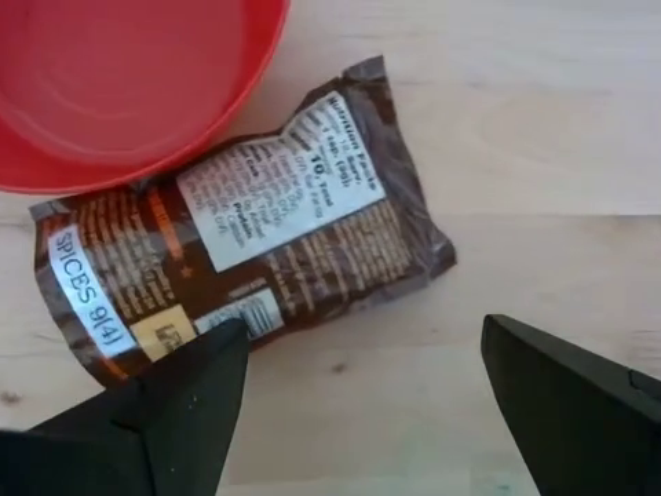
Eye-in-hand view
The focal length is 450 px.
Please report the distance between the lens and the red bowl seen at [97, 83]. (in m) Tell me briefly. 0.141 meters.
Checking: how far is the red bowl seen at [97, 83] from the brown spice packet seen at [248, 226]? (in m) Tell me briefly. Just about 0.071 meters.
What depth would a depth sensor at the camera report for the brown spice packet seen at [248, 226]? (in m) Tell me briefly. Looks like 0.126 meters.
